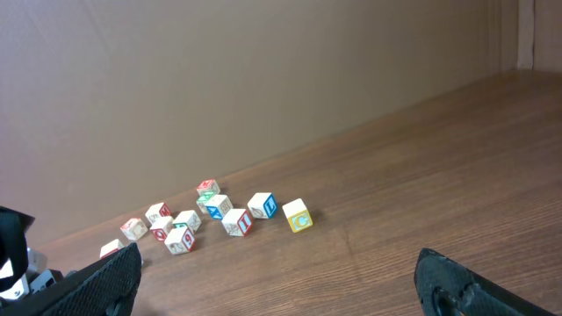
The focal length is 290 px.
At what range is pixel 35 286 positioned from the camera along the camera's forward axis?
28.2 centimetres

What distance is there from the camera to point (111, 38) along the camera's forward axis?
522 mm

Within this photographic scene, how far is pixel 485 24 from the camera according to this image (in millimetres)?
564

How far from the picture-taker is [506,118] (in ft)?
1.470

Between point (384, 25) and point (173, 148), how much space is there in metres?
0.499

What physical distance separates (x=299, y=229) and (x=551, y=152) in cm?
33.1

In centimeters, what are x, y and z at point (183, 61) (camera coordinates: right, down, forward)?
(-18.4, -18.5, 54.9)

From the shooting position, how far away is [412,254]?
296 millimetres

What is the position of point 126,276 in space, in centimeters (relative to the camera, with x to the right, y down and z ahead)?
(-4.6, 3.6, 8.7)

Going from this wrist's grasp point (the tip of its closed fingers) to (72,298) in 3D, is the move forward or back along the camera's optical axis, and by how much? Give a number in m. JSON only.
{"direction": "back", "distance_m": 0.031}

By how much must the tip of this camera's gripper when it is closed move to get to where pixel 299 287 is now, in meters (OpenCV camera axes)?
(0.023, 0.107, 0.216)

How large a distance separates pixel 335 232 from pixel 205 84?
1.263 feet

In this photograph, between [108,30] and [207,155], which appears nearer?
[108,30]

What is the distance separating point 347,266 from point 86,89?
0.572 meters

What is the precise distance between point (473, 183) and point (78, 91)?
26.99 inches

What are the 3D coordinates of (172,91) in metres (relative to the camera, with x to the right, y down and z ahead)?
(-0.212, -0.132, 0.570)

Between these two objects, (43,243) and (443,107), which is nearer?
(443,107)

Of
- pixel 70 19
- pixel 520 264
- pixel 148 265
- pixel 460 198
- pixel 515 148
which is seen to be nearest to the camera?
pixel 520 264

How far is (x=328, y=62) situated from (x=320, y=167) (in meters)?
0.215

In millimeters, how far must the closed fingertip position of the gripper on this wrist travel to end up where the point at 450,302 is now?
51

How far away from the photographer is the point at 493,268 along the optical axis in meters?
0.253

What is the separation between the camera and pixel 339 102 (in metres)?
0.606

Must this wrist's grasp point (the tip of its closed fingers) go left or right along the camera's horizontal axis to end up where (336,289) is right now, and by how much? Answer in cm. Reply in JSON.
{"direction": "right", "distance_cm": 6.0}

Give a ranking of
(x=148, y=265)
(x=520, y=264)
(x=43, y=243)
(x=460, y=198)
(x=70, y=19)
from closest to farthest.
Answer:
1. (x=520, y=264)
2. (x=460, y=198)
3. (x=148, y=265)
4. (x=70, y=19)
5. (x=43, y=243)

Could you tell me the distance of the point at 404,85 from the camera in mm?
603

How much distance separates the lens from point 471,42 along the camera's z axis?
1.893 feet
